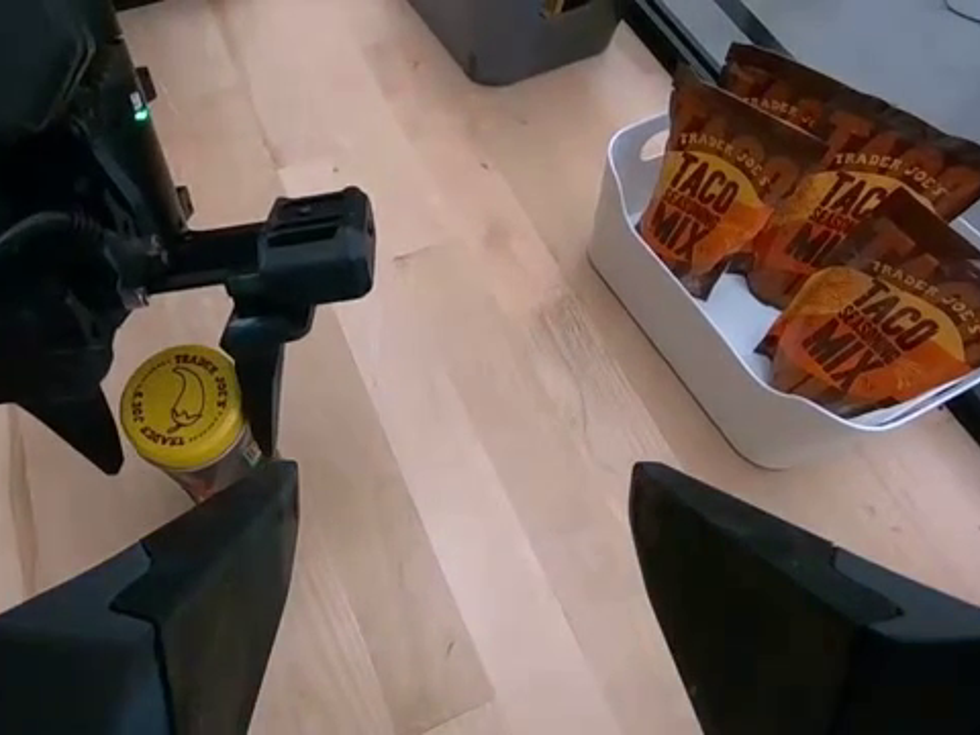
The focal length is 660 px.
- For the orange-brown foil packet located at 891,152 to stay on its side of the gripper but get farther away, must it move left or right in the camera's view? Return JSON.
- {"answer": "right"}
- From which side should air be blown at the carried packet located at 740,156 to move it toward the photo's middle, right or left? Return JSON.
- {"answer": "right"}
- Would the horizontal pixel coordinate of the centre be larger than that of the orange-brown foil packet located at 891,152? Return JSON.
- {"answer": "no"}
